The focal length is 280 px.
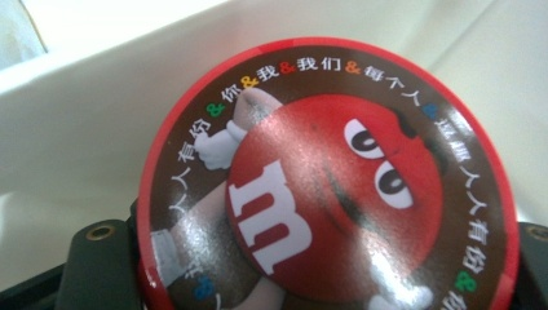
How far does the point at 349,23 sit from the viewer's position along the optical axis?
87 millimetres

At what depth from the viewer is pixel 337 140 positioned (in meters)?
0.06

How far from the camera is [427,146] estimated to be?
0.202 feet

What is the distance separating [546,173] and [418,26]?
3.12 inches

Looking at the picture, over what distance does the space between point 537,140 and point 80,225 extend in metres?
0.17

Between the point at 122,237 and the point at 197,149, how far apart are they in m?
0.03

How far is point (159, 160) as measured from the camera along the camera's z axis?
61 mm

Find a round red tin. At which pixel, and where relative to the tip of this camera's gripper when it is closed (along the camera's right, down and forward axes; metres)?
[330, 180], offset (0.003, -0.001, -0.053)

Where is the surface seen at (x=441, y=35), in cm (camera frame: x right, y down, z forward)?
(6.8, -4.8, 11.3)

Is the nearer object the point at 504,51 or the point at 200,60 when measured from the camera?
the point at 200,60

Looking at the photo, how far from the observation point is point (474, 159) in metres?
0.06

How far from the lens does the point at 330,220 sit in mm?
57

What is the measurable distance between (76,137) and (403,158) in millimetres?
72

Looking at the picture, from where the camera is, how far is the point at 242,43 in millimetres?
65

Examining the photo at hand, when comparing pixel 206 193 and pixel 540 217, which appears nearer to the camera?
pixel 206 193

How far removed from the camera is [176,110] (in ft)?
0.21

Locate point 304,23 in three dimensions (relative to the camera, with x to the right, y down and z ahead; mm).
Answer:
(8, -32, 69)

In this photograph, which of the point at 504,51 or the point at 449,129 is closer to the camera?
the point at 449,129
